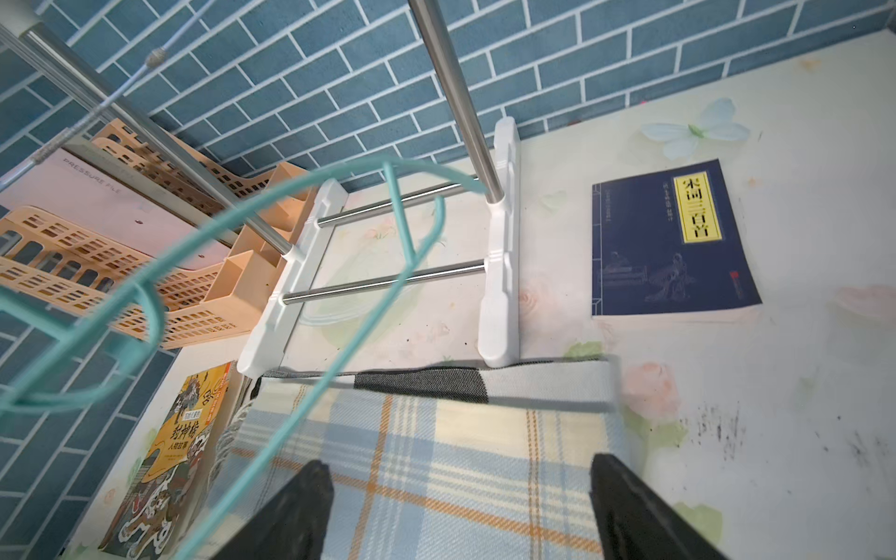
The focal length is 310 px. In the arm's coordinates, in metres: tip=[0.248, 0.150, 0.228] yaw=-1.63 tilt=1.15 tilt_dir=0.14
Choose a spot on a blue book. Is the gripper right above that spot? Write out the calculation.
Blue book: at (667, 251)
Spot straight below the gripper: (558, 516)
Error right in the image ≈ 0.151 m
Error up in the image ≈ 0.213 m
Image right, in the arm's axes = (cos(yaw), sin(yaw)) = (cos(-1.63), sin(-1.63)) = (-0.059, -0.998)
Image up, in the arm's axes = (-sin(yaw), cos(yaw)) = (0.998, -0.059)
Move = error right · image right + error up · image up = 0.151 · (-0.059, -0.998) + 0.213 · (0.998, -0.059) = (0.204, -0.163) m
Goal = tip + move = (0.248, 0.150) + (0.204, -0.163) = (0.452, -0.013) m
Distance to move = √(0.204² + (-0.163)²) = 0.261 m
Lined up (within 0.02 m)? 0.261 ≥ 0.02, so no
